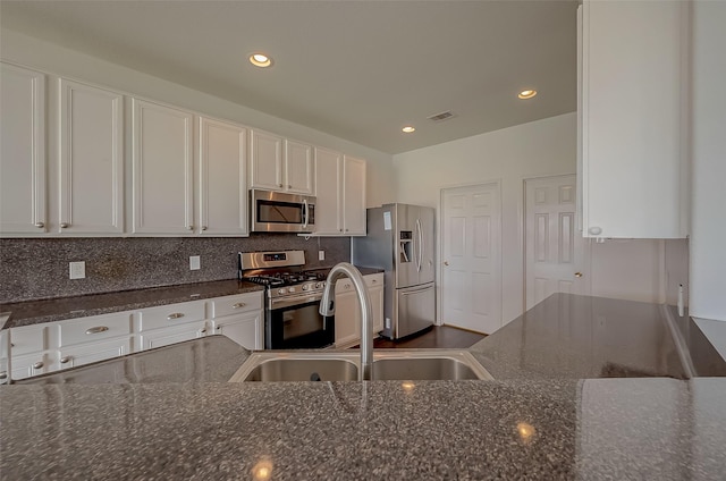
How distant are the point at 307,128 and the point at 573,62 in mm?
2615

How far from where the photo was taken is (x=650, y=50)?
1233 mm

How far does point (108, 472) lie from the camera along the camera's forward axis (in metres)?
0.37

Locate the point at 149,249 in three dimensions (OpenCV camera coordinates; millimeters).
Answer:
(-1721, 68, 2418)

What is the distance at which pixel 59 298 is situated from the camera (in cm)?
201

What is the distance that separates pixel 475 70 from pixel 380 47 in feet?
2.67

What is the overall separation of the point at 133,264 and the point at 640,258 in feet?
14.3

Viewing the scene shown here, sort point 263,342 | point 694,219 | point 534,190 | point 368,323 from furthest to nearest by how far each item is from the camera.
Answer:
point 534,190 > point 263,342 > point 694,219 > point 368,323

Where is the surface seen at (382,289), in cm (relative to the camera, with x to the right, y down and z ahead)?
(24, 60, 367)

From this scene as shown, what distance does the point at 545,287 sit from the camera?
11.0 ft

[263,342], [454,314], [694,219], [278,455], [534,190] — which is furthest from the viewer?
[454,314]

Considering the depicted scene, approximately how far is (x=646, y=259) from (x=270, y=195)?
3528 mm

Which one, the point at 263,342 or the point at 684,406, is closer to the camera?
the point at 684,406

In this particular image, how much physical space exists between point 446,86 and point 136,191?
101 inches

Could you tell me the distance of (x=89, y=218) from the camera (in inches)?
77.2

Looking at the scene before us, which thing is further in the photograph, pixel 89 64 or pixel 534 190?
pixel 534 190

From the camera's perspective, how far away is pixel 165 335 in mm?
1985

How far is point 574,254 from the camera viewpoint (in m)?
3.15

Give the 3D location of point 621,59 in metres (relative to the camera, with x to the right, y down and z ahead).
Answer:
(1.09, -0.77, 1.27)

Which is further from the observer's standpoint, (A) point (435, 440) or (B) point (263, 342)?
(B) point (263, 342)

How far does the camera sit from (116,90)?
2.04m

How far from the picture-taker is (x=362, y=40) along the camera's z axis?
1.99 meters

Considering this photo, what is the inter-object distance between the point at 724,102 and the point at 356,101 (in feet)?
7.90
